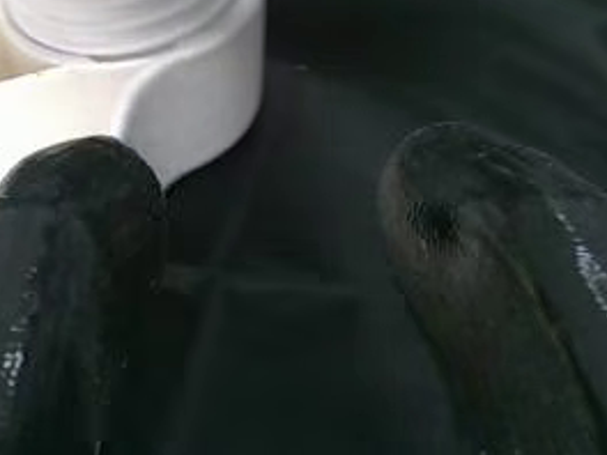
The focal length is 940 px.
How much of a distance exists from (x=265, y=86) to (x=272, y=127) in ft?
0.043

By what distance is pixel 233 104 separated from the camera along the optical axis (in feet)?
0.636

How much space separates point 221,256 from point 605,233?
121 mm

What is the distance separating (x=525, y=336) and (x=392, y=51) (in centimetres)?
16.0

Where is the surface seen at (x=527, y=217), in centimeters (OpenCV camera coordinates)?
(1.7, -0.1, 7.4)

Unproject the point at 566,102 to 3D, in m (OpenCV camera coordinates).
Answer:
(0.058, -0.028, 0.215)

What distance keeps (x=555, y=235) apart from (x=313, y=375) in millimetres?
104

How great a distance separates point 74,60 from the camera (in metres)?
0.173

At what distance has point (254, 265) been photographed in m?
0.186

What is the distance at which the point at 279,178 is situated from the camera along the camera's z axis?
200 millimetres

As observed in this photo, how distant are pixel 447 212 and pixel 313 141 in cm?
12.5

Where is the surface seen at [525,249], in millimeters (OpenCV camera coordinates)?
(16, 1, 72)

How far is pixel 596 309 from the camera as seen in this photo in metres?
0.067

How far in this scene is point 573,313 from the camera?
0.067 m

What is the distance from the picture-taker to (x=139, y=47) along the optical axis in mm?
172

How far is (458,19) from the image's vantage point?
230 mm

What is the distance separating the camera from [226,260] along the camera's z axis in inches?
7.34
